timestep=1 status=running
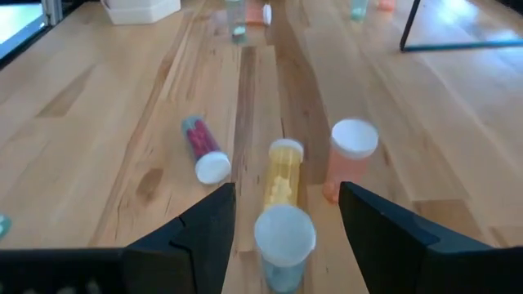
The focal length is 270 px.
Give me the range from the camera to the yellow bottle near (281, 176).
8.1 inches

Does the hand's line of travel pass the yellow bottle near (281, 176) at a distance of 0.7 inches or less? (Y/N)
N

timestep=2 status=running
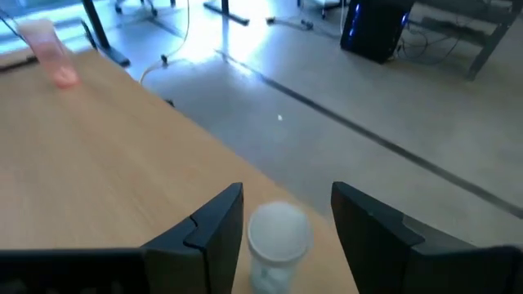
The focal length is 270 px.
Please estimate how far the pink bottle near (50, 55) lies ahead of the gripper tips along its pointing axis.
6.7 inches

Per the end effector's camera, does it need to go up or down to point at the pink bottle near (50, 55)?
Up

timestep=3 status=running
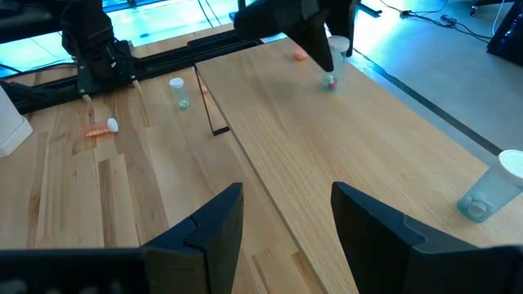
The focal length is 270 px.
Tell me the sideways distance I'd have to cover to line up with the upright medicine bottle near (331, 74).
2.7 inches right

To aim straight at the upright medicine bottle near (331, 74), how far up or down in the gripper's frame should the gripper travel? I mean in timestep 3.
1.0 inches up

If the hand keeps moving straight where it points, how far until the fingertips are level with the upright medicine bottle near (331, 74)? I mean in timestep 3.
9.6 inches

